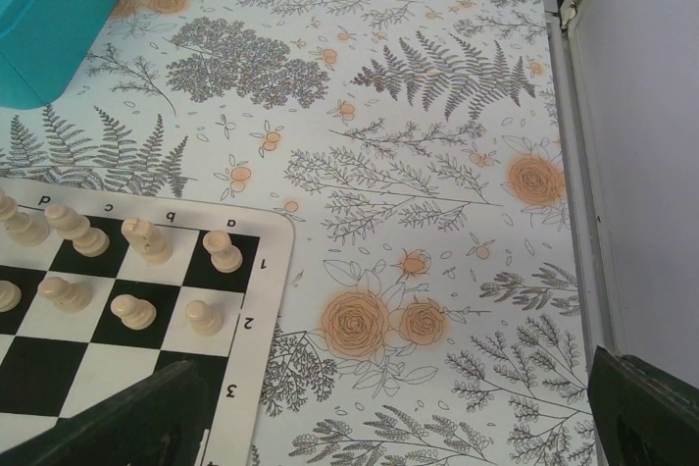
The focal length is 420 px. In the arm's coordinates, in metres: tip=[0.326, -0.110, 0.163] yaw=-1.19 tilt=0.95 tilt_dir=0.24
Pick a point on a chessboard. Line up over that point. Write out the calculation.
Chessboard: at (62, 358)
Going straight down, the gripper lands at: (357, 428)
Offset right in the image ~ -0.158 m
Offset up in the image ~ 0.030 m
Image right, in the arm's axes = (cos(yaw), sin(yaw)) = (cos(-1.19), sin(-1.19)) = (0.372, -0.928)
Image up, in the arm's axes = (-sin(yaw), cos(yaw)) = (0.928, 0.372)
Move = offset right * image right + offset up * image up = -0.158 * (0.372, -0.928) + 0.030 * (0.928, 0.372) = (-0.031, 0.158) m
New position = tip + move = (0.326, -0.110) + (-0.031, 0.158) = (0.295, 0.048) m
Distance to move = sqrt((-0.031)**2 + 0.158**2) = 0.161 m
Lined up to begin with (within 0.02 m)? 0.161 >= 0.02, so no
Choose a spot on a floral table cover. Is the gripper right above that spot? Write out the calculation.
Floral table cover: at (351, 112)
Going straight down, the gripper lands at: (357, 428)
Offset right in the image ~ -0.016 m
Offset up in the image ~ 0.220 m
Image right, in the arm's axes = (cos(yaw), sin(yaw)) = (cos(-1.19), sin(-1.19)) = (0.372, -0.928)
Image up, in the arm's axes = (-sin(yaw), cos(yaw)) = (0.928, 0.372)
Move = offset right * image right + offset up * image up = -0.016 * (0.372, -0.928) + 0.220 * (0.928, 0.372) = (0.198, 0.097) m
New position = tip + move = (0.326, -0.110) + (0.198, 0.097) = (0.524, -0.013) m
Distance to move = sqrt(0.198**2 + 0.097**2) = 0.220 m
Lined up (within 0.02 m)? 0.220 >= 0.02, so no
